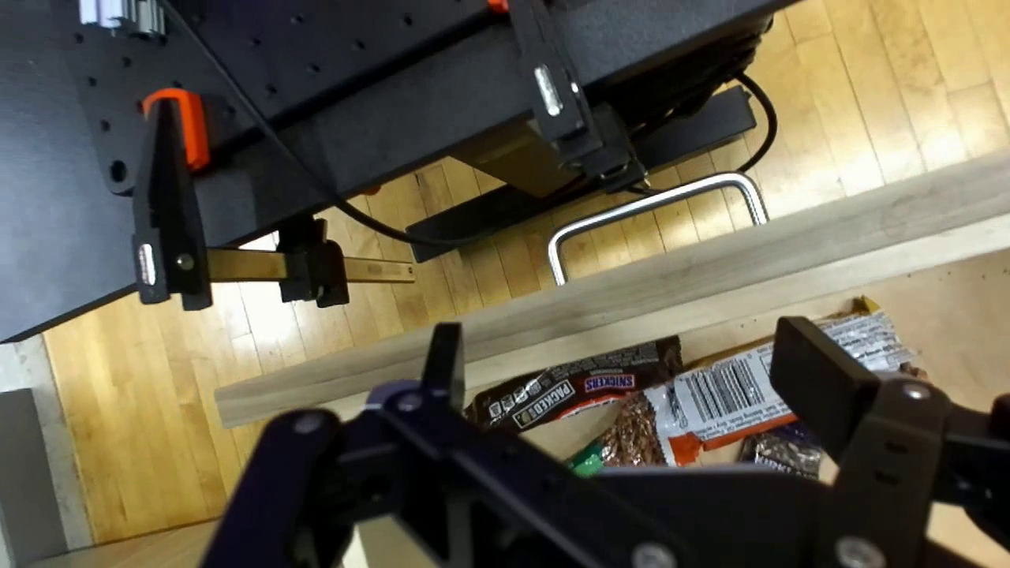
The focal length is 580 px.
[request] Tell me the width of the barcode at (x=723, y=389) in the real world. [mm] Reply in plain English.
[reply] Measured across, the barcode at (x=723, y=389) comes to 32 mm.
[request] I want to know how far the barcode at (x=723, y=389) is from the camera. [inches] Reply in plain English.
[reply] In this image, the depth of the barcode at (x=723, y=389) is roughly 12 in.
